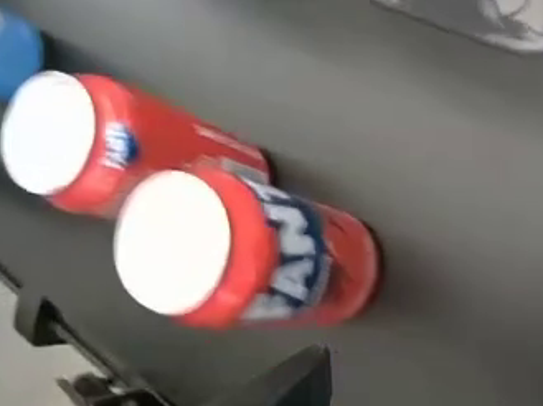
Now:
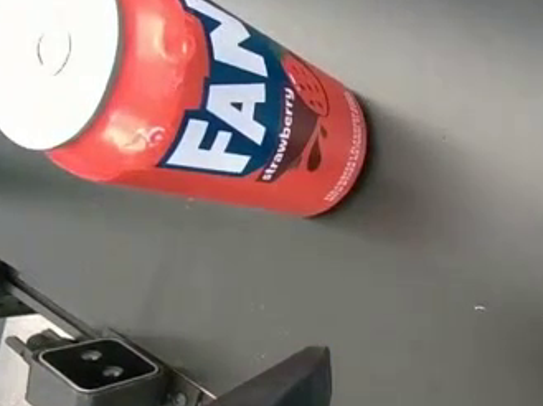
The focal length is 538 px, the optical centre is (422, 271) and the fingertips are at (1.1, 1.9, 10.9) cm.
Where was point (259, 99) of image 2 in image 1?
[308, 272]
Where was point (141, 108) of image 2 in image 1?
[236, 291]
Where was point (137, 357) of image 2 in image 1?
out of view
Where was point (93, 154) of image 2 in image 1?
[198, 316]
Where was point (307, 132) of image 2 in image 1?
[338, 282]
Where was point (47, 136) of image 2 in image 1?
[169, 304]
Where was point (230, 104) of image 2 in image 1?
[290, 280]
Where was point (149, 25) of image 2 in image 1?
[248, 237]
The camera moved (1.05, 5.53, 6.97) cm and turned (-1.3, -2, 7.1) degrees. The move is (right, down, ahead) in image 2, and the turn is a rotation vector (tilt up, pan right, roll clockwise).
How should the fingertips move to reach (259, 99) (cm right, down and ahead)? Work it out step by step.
Same point in image 1: (308, 272)
Lens distortion: small
With the camera's turn undone = (308, 272) rotated by (1.3, 2, -7.1) degrees = (328, 273)
Shift in y = 273 - 99 = 174 px
Pixels from centre = 273 - 271 = 2 px
Depth = (focal length * move down - pixels from centre * move ahead) / shift = (538 * 5.53 - 2 * 6.97) / 174 = (2975.14 - 13.94) / 174 = 2961.2 / 174 = 17.0 cm
Right of the camera = (x - centre x) * depth / focal length = (259 - 422) * 17.0 / 538 = -5.2 cm
Down from the camera = (y - centre y) * depth / focal length = (99 - 271) * 17.0 / 538 = -5.4 cm
From the fingertips = (right, down, depth) - fingertips = (-5.2, -5.4, 17.0) - (1.1, 1.9, 10.9) = (-6.3, -7.3, 6.1) cm
Between the fingers? no
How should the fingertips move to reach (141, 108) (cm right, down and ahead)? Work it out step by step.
Same point in image 1: (236, 291)
Lens distortion: small
With the camera's turn undone = (236, 291) rotated by (1.3, 2, -7.1) degrees = (260, 300)
Shift in y = 300 - 108 = 192 px
Pixels from centre = 300 - 271 = 29 px
Depth = (focal length * move down - pixels from centre * move ahead) / shift = (538 * 5.53 - 29 * 6.97) / 192 = (2975.14 - 202.13) / 192 = 2773.01 / 192 = 14.4 cm
Right of the camera = (x - centre x) * depth / focal length = (141 - 422) * 14.4 / 538 = -7.5 cm
Down from the camera = (y - centre y) * depth / focal length = (108 - 271) * 14.4 / 538 = -4.4 cm
From the fingertips = (right, down, depth) - fingertips = (-7.5, -4.4, 14.4) - (1.1, 1.9, 10.9) = (-8.6, -6.3, 3.5) cm
Between the fingers? no
